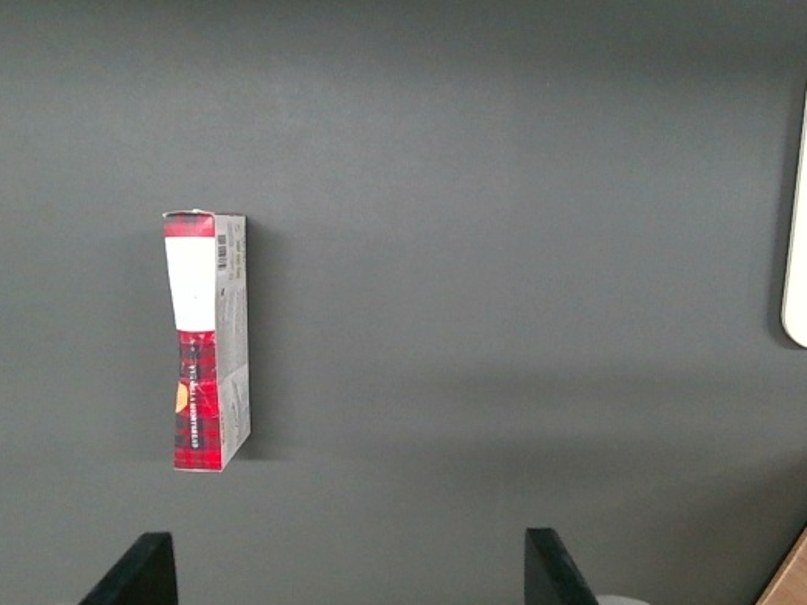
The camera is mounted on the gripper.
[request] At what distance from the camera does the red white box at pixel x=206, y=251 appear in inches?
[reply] 17.5 in.
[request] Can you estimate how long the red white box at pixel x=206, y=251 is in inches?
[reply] 7.9 in.
